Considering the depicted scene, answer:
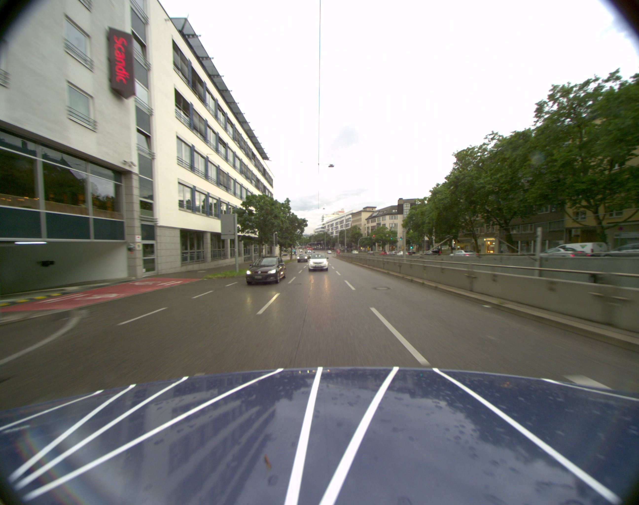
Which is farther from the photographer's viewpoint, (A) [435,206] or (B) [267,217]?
(A) [435,206]

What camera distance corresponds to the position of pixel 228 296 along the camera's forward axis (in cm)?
899

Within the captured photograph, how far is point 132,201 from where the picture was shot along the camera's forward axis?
43.1 feet

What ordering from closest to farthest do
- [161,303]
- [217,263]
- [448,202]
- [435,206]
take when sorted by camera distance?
[161,303]
[217,263]
[448,202]
[435,206]

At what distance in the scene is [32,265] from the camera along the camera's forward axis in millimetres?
13423

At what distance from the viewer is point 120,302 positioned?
7.98m

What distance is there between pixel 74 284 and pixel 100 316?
11213mm

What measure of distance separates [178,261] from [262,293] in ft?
37.6

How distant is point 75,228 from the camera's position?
10560mm

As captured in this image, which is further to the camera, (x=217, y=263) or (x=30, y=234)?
(x=217, y=263)

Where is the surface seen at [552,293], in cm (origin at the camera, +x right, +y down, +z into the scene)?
(492, 82, 477)

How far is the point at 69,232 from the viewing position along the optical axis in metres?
10.3

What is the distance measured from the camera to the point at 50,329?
5.21 meters

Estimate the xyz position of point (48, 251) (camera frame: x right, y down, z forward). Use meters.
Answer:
(-16.22, -0.19, 13.38)

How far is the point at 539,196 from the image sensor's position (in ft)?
80.1

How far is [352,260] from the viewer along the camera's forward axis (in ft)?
102

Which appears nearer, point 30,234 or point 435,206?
point 30,234

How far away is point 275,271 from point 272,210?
30.4 ft

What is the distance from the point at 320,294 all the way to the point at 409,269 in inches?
236

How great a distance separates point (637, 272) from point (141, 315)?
19303 mm

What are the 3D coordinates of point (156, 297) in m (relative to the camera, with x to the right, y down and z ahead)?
(-6.61, 1.69, 9.02)

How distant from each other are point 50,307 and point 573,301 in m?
14.4

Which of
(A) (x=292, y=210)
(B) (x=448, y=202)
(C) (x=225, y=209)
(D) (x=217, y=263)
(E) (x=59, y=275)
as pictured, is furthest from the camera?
(B) (x=448, y=202)
